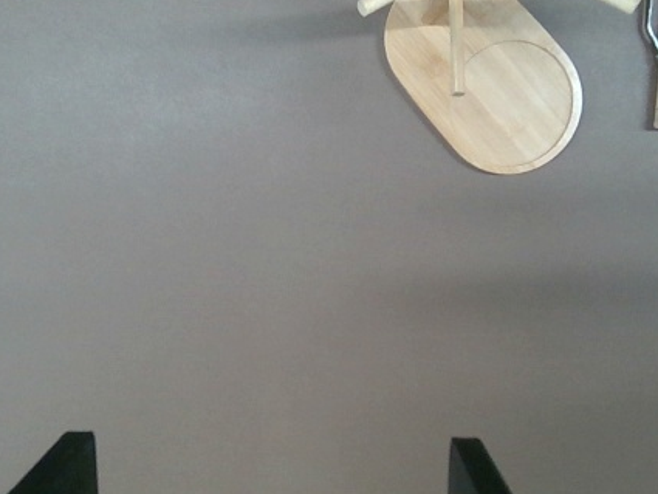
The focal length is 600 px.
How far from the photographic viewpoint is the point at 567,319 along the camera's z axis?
63.6cm

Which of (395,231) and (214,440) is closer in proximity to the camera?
(395,231)

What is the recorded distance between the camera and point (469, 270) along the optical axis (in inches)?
24.71

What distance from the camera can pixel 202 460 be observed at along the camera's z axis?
673 millimetres

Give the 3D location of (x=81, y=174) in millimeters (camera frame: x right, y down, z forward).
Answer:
(-258, -76, 615)

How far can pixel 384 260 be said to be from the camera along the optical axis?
62.7 cm

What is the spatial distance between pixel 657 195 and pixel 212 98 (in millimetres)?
458

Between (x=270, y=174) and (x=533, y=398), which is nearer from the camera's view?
(x=270, y=174)

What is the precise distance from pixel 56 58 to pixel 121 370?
33.6 cm

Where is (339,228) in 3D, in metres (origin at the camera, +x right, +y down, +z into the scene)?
(0.011, -0.019, 0.622)

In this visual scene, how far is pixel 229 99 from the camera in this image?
0.599 meters

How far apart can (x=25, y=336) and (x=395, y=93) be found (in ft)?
1.560

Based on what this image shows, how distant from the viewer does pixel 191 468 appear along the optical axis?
2.217 feet

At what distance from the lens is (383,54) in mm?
589

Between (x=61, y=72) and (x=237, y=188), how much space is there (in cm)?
21.3

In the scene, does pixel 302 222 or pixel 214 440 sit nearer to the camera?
pixel 302 222

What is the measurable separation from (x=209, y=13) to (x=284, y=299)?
0.980 ft

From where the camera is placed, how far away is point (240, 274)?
63.2 cm

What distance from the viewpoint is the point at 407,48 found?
0.577 meters

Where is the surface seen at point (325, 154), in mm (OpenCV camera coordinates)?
(-3, -94, 608)

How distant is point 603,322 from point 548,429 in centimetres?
13.1
